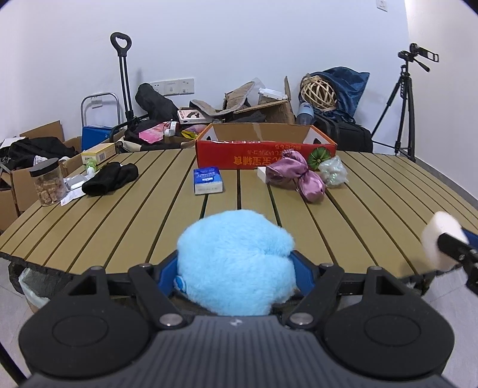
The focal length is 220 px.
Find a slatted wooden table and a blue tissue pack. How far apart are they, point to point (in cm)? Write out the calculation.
Slatted wooden table: pixel (149, 215), depth ≈ 36.2 cm
Blue tissue pack: pixel (207, 180), depth ≈ 41.8 cm
Offset in the image plane ≈ 11.4 cm
Depth offset = 41.8 - 36.2 = 5.6 cm
Straight-line distance = √(offset in the image plane² + depth offset²) = √(11.4² + 5.6²) = 12.7 cm
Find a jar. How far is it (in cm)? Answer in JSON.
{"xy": [48, 182], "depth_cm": 37.9}
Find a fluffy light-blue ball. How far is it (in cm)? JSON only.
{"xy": [235, 259], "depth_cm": 12.2}
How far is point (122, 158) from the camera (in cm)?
65.7
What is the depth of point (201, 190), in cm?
41.7
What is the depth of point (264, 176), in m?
0.461
